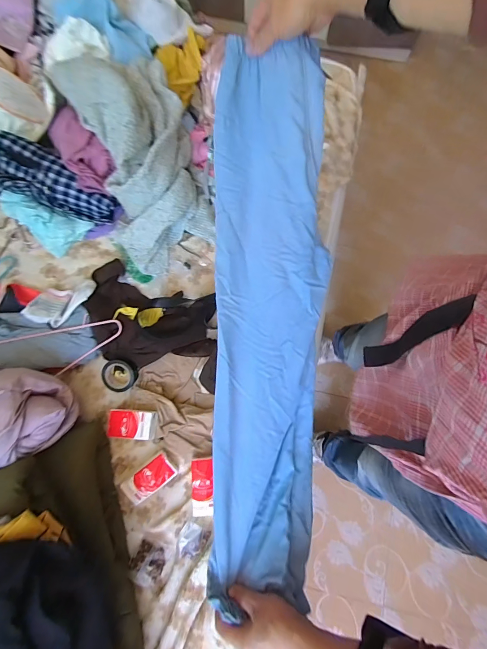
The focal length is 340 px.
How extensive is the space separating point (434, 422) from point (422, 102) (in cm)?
176.9

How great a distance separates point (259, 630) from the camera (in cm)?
40.1

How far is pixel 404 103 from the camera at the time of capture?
1.53 metres

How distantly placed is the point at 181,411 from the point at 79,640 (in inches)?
13.81

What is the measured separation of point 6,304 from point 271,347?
0.64 metres

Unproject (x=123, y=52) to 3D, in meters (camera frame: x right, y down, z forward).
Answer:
(-0.267, -0.604, 0.756)

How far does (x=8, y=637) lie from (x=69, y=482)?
20.9 cm

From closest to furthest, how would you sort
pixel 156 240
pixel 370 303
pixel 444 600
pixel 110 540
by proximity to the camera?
pixel 110 540, pixel 156 240, pixel 444 600, pixel 370 303

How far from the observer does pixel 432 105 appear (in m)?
1.52

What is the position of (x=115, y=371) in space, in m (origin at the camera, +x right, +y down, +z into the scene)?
(-0.269, 0.100, 0.721)

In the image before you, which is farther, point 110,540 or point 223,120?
point 110,540

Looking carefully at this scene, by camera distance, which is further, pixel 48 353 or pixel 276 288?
pixel 48 353

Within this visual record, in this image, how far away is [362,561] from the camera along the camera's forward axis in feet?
3.38

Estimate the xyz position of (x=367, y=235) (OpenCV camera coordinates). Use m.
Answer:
(0.523, -0.372, 1.427)

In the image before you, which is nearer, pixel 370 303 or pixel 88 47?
pixel 88 47

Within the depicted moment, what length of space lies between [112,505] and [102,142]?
728 millimetres

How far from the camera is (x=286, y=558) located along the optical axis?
1.510 ft

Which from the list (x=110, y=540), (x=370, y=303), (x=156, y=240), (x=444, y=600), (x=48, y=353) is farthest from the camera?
(x=370, y=303)

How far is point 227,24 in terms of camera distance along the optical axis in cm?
152.3

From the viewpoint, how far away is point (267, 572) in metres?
0.46

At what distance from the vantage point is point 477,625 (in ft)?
3.14

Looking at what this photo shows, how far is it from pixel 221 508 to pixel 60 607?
0.23 metres

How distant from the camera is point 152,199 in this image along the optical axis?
0.71m
